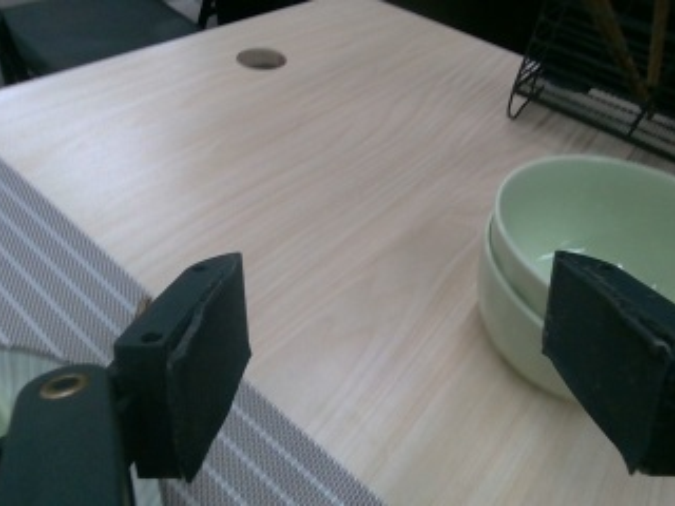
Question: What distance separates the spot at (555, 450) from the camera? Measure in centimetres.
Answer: 21.4 cm.

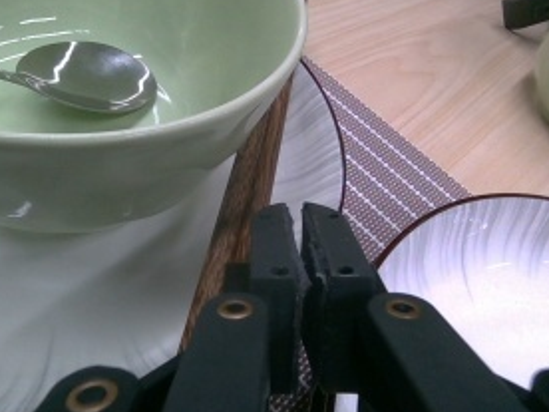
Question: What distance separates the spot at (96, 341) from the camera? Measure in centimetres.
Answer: 12.2 cm.

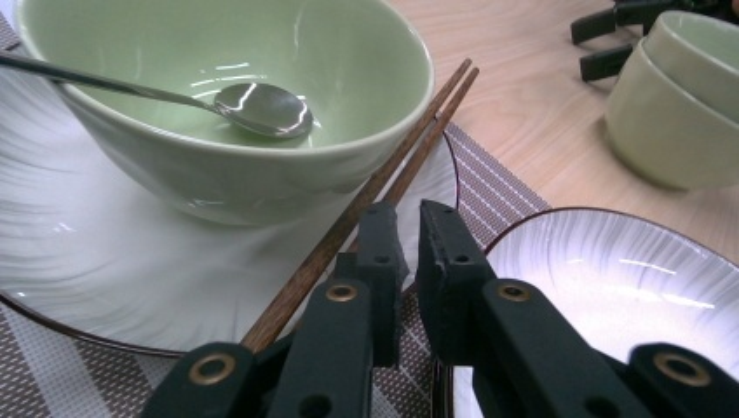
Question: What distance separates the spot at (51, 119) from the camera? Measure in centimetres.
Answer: 14.9 cm.

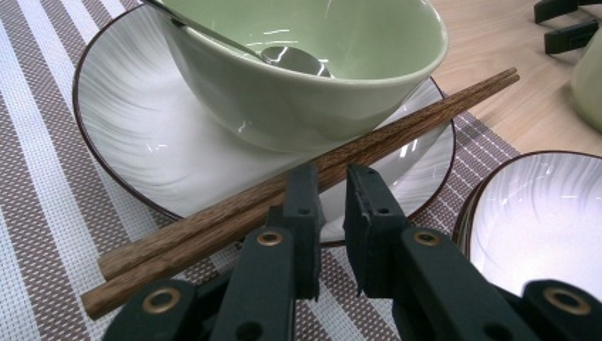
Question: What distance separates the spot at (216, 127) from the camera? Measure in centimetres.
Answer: 17.0 cm.

